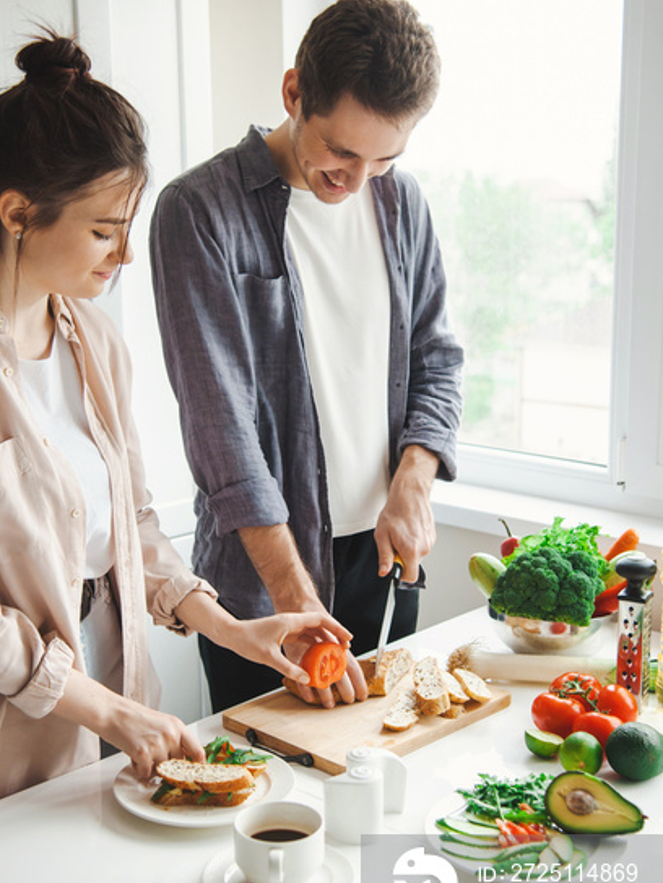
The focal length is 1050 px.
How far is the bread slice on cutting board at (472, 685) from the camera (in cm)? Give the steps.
Opposite edges: (459, 668), (482, 703)
Real size ≈ 6.5 cm
Size in the image = sqrt((482 - 459)^2 + (703 - 668)^2) = 42 px
Depth = focal length * real size / size in the image = 1050 * 6.5 / 42 = 162.5 cm
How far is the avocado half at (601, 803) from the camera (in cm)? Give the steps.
Opposite edges: (544, 794), (644, 824)
Real size ≈ 12.0 cm
Size in the image = sqrt((644 - 544)^2 + (824 - 794)^2) = 104 px
Depth = focal length * real size / size in the image = 1050 * 12.0 / 104 = 121.2 cm
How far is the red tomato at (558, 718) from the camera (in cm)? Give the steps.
Opposite edges: (532, 704), (576, 721)
Real size ≈ 6.7 cm
Size in the image = sqrt((576 - 532)^2 + (721 - 704)^2) = 47 px
Depth = focal length * real size / size in the image = 1050 * 6.7 / 47 = 149.7 cm
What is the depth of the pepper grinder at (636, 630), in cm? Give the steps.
Opposite edges: (639, 552), (639, 710)
Real size ≈ 25.0 cm
Size in the image = 710 - 552 = 158 px
Depth = focal length * real size / size in the image = 1050 * 25.0 / 158 = 166.1 cm
